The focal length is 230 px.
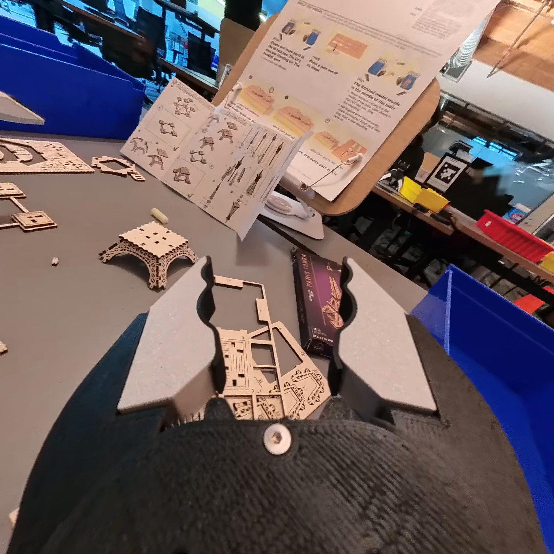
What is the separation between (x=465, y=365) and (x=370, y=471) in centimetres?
41.8

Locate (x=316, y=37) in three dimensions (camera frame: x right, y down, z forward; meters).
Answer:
(0.064, -0.385, 0.374)

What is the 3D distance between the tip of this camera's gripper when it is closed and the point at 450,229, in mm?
1554

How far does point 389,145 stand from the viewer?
33.1cm

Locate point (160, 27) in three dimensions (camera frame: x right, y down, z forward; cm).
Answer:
(-151.0, -324.3, 302.2)

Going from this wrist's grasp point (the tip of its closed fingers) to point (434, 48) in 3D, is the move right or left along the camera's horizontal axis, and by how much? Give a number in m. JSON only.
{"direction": "right", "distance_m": 0.217}

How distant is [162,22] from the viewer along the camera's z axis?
3.009m

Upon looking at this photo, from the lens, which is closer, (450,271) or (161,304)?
(161,304)

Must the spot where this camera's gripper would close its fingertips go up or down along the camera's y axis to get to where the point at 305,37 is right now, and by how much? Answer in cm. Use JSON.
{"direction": "up", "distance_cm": 37.6}

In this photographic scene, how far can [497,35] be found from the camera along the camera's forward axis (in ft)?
13.367

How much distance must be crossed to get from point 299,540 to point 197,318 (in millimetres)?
64

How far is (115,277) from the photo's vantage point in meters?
0.226

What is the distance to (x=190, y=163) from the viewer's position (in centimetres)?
39.1

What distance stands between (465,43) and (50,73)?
20.157 feet

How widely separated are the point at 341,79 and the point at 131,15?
595.3 cm

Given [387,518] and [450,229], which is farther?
[450,229]

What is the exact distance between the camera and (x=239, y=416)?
0.176 m

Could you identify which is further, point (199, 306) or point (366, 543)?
point (199, 306)

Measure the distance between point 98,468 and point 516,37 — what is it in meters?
6.981

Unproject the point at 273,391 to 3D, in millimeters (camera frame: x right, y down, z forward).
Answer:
(-3, 99, 201)

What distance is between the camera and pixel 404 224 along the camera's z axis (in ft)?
4.687

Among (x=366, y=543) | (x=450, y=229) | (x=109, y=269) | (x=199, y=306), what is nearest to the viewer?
(x=366, y=543)

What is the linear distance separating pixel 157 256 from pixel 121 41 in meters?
3.818

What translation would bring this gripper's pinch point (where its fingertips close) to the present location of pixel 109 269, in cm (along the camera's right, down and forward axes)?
(-16.6, 0.7, 7.7)

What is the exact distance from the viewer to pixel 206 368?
68 millimetres

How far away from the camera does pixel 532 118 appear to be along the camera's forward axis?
4.742m

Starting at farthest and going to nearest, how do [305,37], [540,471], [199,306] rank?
[305,37], [540,471], [199,306]
